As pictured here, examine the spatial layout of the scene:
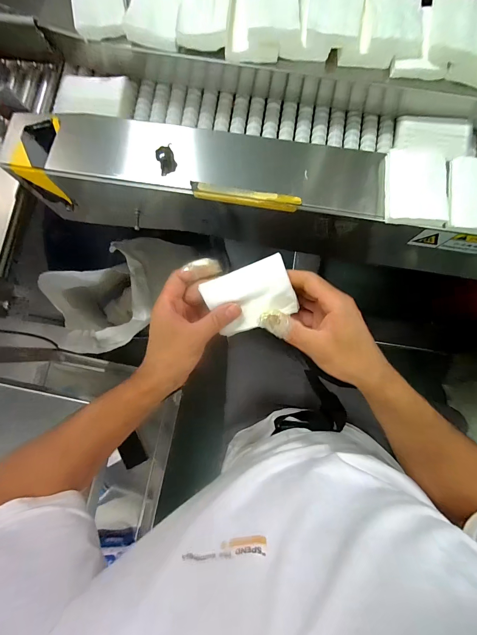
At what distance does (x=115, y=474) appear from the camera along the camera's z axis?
92.3 cm

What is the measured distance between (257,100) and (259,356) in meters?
0.49

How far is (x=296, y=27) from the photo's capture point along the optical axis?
1.265ft

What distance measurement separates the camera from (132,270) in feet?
2.29

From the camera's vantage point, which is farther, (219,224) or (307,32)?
(219,224)

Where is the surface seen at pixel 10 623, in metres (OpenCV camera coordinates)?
(-0.140, 0.189, 0.180)

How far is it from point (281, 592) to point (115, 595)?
10.7 cm

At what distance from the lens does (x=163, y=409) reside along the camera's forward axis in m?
0.96

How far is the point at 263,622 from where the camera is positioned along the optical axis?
166mm

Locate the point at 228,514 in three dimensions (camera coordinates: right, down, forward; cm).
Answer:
(-0.9, 16.6, 24.7)

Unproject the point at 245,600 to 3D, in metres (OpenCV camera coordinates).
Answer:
(0.004, 0.172, 0.178)

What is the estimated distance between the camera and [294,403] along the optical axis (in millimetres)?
631

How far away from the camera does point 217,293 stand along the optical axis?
0.34 m

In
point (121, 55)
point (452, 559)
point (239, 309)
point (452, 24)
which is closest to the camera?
point (452, 559)

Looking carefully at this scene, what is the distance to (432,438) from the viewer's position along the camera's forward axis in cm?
33.0

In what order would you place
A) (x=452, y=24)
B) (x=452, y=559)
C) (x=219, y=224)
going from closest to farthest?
1. (x=452, y=559)
2. (x=452, y=24)
3. (x=219, y=224)

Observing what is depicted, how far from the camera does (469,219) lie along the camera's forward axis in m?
0.37

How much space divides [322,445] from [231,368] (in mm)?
313

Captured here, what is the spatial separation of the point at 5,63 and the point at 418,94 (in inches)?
26.75

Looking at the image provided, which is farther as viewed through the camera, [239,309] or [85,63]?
[85,63]

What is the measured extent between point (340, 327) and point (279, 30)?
39.5 centimetres

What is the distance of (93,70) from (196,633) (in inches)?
28.02

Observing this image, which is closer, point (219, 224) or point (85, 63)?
point (85, 63)
